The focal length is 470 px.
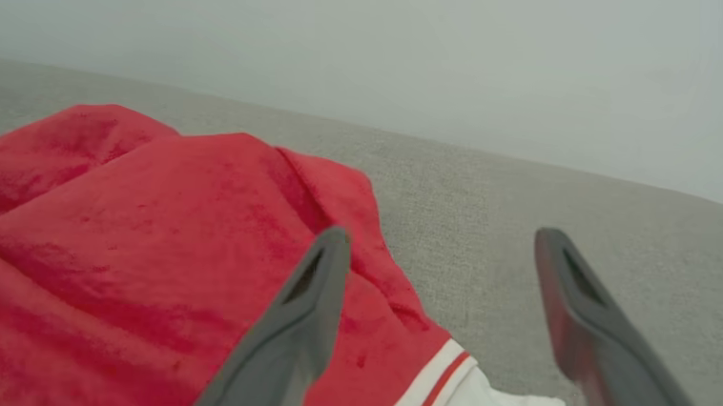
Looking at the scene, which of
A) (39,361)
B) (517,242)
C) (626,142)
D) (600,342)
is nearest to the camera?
(600,342)

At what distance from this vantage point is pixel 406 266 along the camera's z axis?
0.880ft

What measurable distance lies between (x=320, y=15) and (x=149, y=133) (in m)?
0.365

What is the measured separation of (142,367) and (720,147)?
0.640 m

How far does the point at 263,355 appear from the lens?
7.8 cm

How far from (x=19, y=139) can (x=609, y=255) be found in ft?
1.207

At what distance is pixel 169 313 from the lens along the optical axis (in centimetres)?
21.3

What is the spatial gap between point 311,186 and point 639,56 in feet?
1.486

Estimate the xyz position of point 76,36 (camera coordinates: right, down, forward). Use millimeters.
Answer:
(-368, -217, 665)

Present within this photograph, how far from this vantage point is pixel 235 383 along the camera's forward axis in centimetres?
7.2

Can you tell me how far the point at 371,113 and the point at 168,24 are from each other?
274 mm

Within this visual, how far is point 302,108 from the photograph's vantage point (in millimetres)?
632

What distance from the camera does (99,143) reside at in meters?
0.270

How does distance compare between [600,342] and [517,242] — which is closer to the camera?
[600,342]

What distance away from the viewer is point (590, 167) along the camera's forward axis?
57.4 centimetres

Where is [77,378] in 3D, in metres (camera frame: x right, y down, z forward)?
(-0.114, 0.071, 0.202)

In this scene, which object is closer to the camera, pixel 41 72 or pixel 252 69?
pixel 41 72

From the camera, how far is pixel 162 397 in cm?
19.5

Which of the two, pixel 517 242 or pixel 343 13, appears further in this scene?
pixel 343 13

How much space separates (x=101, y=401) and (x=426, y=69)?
479 mm

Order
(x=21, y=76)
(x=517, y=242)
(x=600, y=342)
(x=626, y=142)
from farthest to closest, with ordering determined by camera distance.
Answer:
(x=626, y=142) → (x=21, y=76) → (x=517, y=242) → (x=600, y=342)

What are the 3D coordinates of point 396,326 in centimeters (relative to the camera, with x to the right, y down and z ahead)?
(1.6, 5.8, 21.6)

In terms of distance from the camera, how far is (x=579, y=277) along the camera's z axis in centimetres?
8.4
